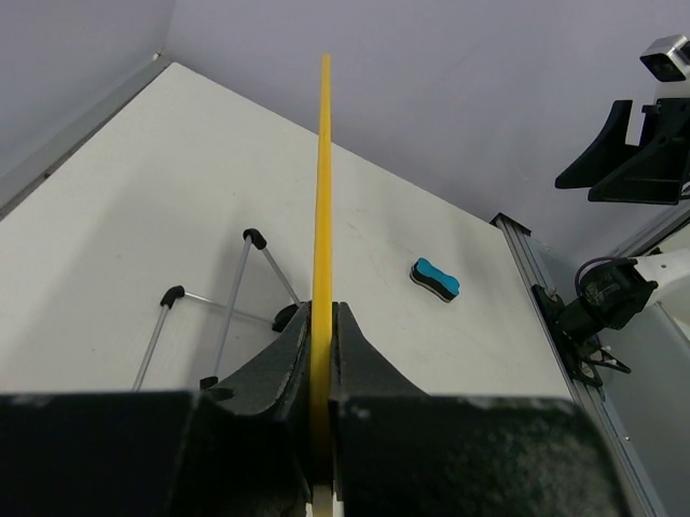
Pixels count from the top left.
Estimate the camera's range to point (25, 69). Maybe 37.4 cm.
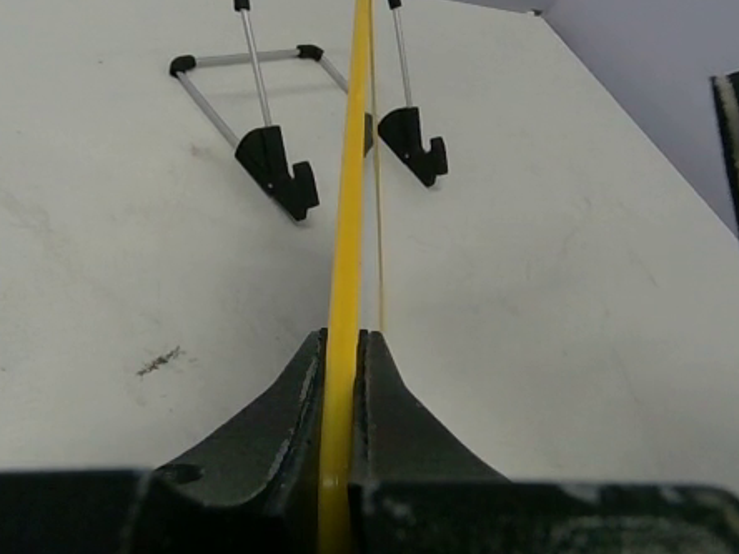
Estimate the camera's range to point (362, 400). Maybe 10.2 cm.
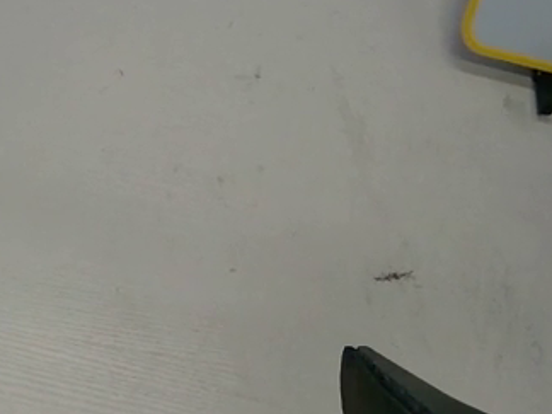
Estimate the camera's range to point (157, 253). Maybe 42.7 cm.
